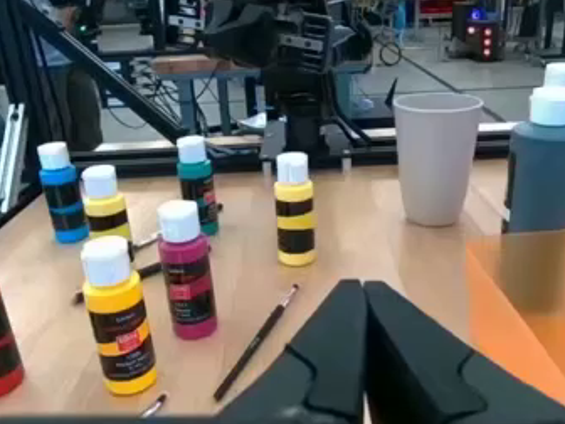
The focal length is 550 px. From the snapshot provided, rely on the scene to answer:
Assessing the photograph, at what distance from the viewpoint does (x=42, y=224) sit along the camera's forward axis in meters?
0.632

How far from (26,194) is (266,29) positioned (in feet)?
1.265

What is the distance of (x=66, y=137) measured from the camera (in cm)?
84.1

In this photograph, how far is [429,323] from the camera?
0.271ft

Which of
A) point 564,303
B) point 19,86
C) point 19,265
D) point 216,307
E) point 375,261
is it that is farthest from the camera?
point 19,86

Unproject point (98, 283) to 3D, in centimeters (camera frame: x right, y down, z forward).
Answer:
(-10.7, 4.2, 32.5)

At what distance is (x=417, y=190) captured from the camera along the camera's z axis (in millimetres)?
543

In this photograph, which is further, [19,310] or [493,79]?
[493,79]

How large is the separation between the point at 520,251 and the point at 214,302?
225 mm

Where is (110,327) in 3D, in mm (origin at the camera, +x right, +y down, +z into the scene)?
(-103, 69, 333)

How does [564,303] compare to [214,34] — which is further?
[214,34]

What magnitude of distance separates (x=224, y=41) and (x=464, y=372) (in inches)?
19.25

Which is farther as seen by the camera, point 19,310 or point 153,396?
point 19,310

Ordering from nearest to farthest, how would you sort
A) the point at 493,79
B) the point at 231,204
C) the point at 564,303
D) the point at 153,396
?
the point at 153,396 → the point at 564,303 → the point at 231,204 → the point at 493,79

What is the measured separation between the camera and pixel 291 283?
47.1 centimetres

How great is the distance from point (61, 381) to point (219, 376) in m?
0.106

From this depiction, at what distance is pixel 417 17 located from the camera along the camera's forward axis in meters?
5.578

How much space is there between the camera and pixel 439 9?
5496 millimetres

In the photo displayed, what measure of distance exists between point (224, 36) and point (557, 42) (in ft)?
20.362

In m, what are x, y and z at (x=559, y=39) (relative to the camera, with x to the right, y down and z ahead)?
(2.976, -1.856, 5.677)

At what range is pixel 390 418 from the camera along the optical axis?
80mm

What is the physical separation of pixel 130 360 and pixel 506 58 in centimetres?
617.8

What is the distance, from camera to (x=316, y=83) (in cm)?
69.9
